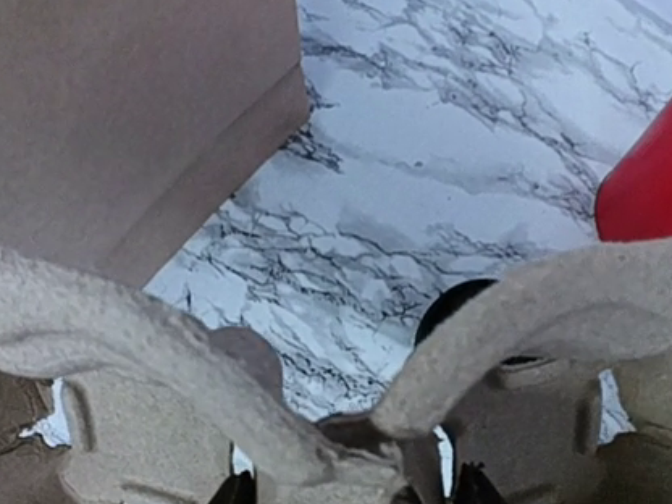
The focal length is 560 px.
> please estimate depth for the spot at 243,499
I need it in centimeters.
8.6 cm
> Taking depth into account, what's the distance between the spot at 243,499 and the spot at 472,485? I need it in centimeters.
3.8 cm
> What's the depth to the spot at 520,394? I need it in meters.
0.090 m
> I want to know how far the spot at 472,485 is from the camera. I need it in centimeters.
8.6 cm
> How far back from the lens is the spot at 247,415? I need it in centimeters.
6.2 cm
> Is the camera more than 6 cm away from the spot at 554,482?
Yes
